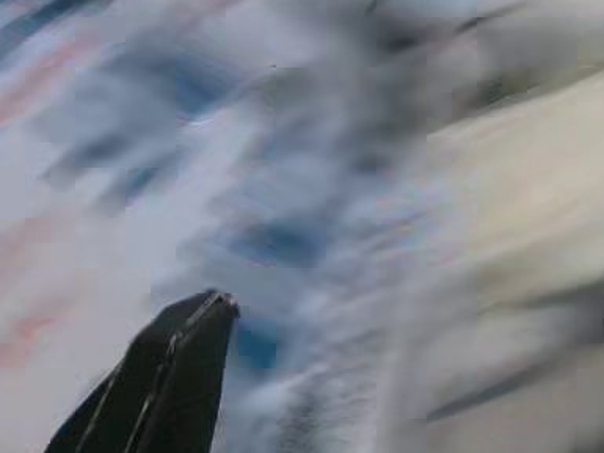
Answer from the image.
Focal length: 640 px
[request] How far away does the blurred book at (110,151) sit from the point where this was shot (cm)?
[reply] 17.9 centimeters.
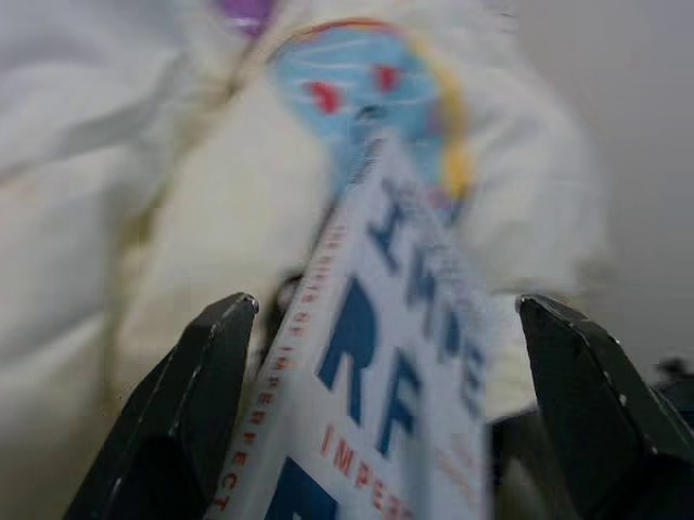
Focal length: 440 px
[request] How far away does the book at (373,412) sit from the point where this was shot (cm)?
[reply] 13.9 centimeters.
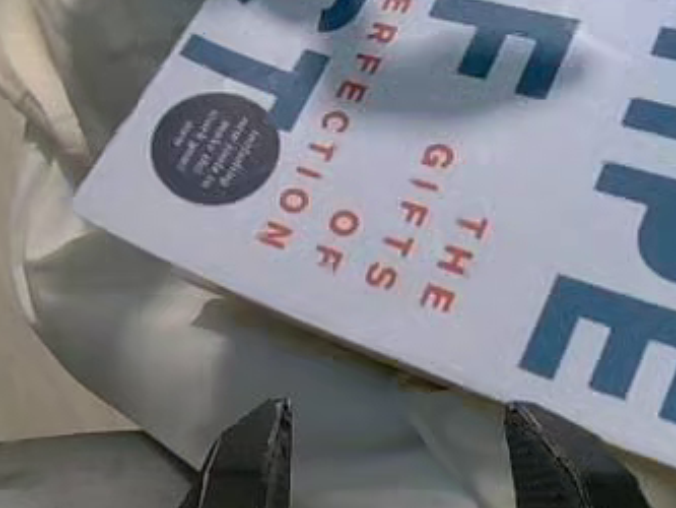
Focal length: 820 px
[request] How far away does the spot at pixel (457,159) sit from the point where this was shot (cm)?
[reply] 19.7 centimeters.
